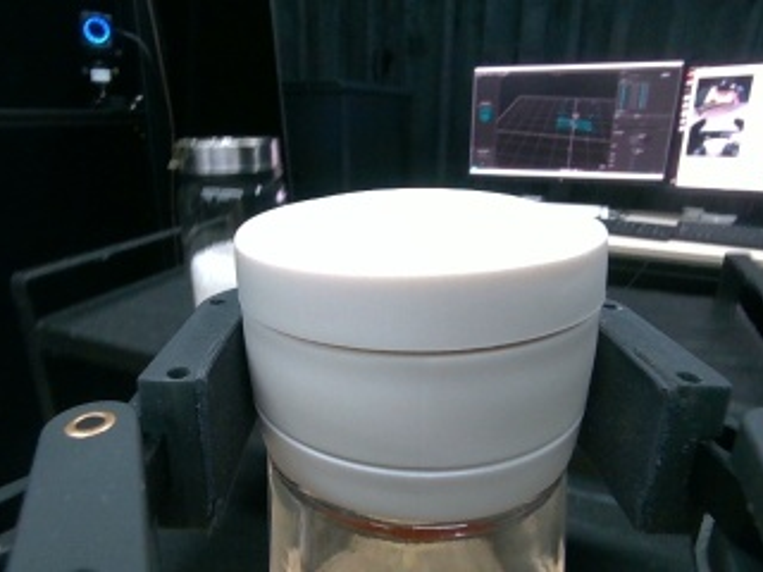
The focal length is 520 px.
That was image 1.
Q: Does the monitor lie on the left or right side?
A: right
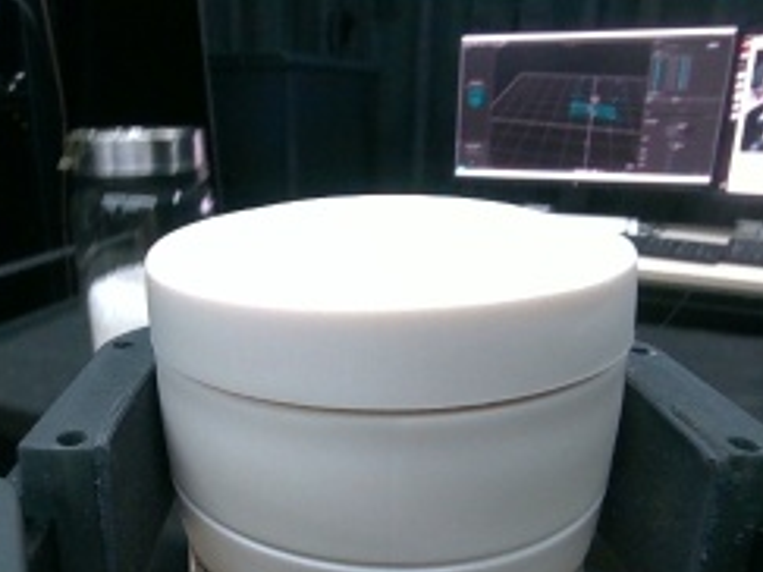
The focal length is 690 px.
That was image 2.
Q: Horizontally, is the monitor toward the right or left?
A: right
